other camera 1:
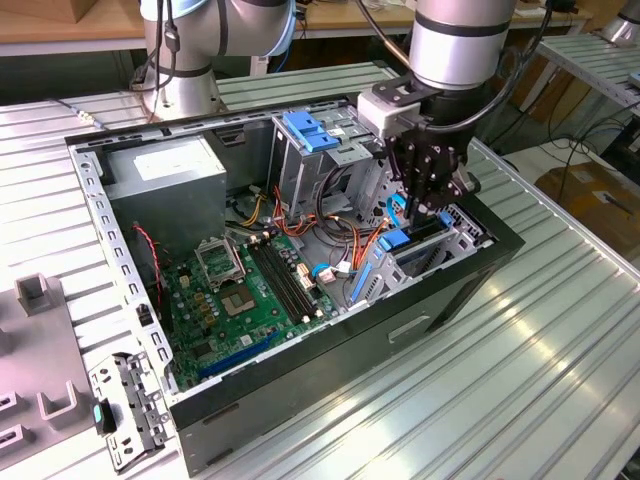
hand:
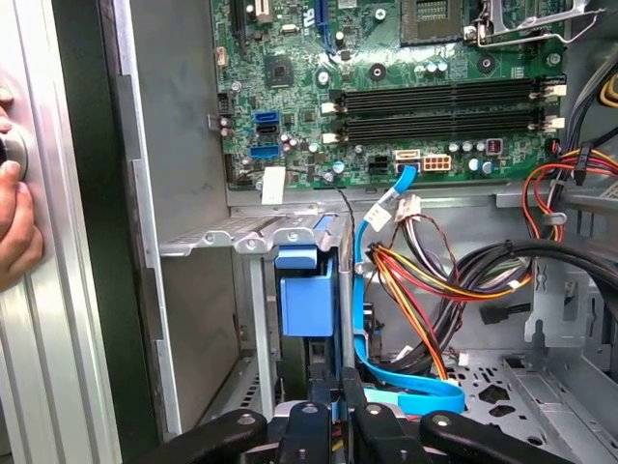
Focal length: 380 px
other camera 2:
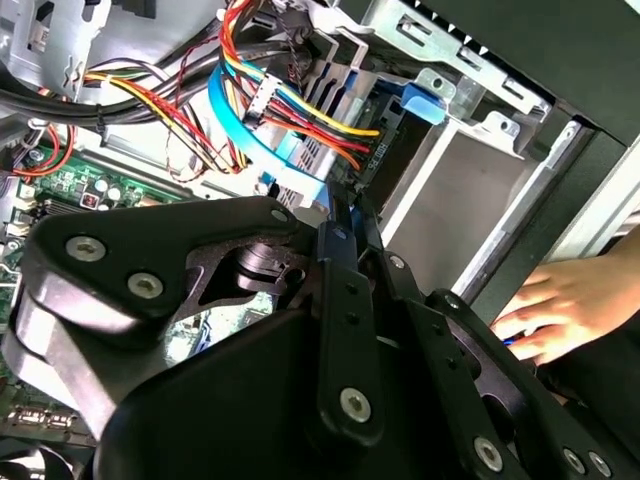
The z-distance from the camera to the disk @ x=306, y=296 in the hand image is 163 millimetres.
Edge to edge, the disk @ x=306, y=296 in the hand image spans 22 millimetres.
